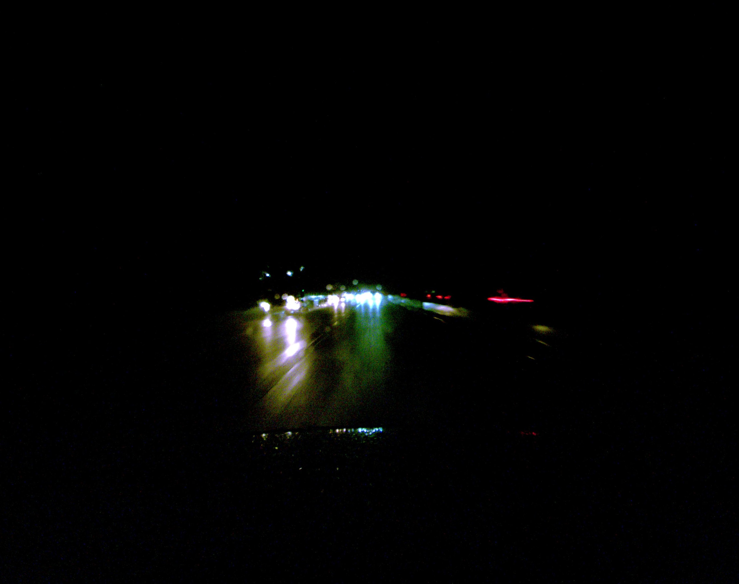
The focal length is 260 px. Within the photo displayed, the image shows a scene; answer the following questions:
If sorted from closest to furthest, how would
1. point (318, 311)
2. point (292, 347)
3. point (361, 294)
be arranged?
point (292, 347) → point (318, 311) → point (361, 294)

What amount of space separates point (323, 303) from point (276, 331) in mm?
20599

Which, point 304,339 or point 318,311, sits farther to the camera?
point 318,311

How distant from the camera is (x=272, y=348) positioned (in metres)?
8.21

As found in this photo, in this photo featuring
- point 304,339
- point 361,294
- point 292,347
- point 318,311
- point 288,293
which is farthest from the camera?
point 361,294

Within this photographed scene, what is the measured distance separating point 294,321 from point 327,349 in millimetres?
9019

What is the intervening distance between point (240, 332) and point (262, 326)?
2270mm

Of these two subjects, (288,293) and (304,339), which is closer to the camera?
(304,339)

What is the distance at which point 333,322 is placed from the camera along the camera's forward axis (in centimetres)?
1477

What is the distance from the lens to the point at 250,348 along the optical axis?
8425 mm

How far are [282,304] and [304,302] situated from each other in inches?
129

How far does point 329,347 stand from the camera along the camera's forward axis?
810 centimetres

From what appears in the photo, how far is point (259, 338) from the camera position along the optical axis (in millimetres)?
10265

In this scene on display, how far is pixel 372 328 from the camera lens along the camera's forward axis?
467 inches

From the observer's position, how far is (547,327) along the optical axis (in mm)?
6059

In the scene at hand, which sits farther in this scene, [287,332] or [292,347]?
[287,332]

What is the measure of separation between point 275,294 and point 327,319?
251 inches

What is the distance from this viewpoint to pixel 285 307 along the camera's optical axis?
20.6m

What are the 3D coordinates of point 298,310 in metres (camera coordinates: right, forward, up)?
(-6.09, 21.90, -1.35)

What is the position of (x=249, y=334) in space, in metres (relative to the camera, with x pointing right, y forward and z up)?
(-5.33, 11.34, -1.75)

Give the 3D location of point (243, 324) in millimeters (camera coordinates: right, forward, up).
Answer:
(-7530, 15384, -1766)

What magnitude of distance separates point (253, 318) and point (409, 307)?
13.2 metres

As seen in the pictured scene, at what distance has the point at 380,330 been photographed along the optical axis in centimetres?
1089
